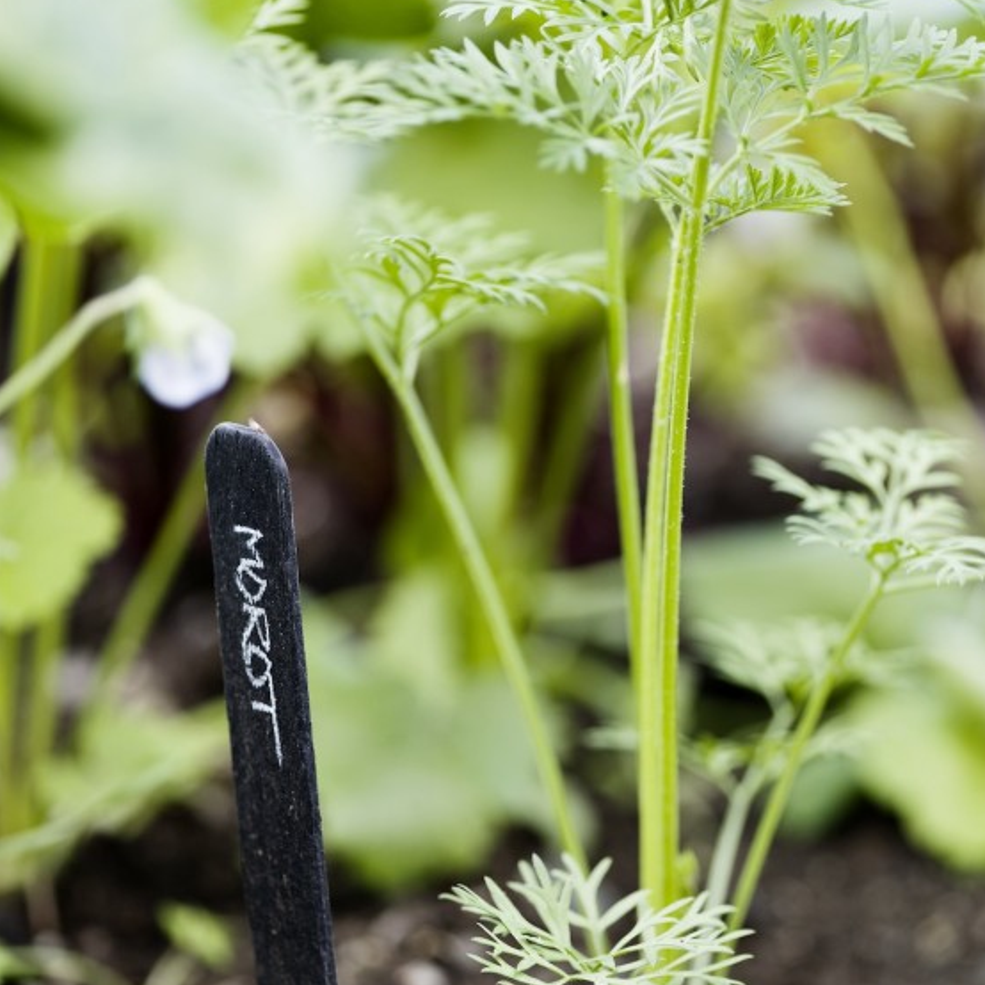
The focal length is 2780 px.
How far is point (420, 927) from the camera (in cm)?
58.0
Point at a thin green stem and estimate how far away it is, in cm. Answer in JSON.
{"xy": [664, 580], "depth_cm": 38.2}
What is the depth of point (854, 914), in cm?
61.2
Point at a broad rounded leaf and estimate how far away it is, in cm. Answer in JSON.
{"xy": [47, 539], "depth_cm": 49.5}
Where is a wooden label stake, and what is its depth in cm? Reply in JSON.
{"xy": [283, 857], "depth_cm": 37.4}
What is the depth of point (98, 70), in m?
0.290
